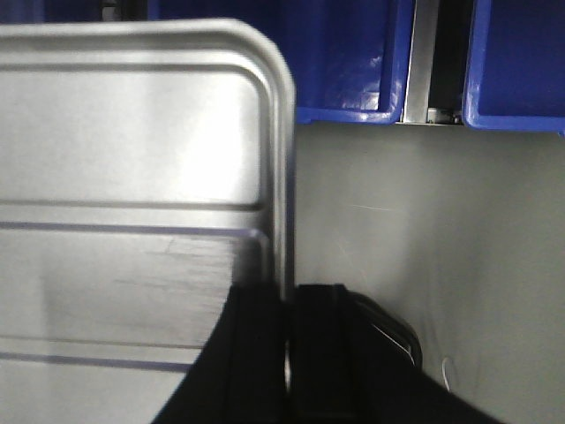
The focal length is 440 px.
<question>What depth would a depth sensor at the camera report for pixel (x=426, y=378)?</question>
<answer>0.078m</answer>
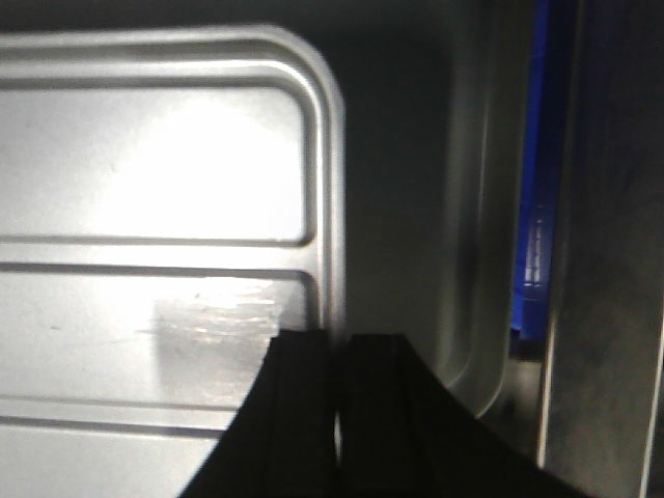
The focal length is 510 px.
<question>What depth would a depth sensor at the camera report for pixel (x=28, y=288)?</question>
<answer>0.129m</answer>
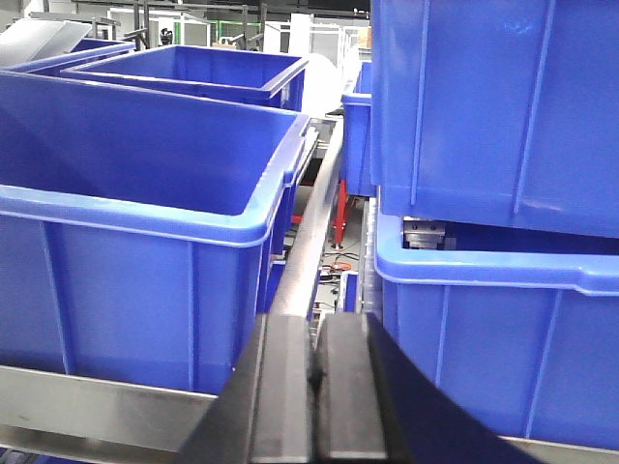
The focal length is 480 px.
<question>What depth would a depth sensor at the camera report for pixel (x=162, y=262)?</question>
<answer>0.331m</answer>
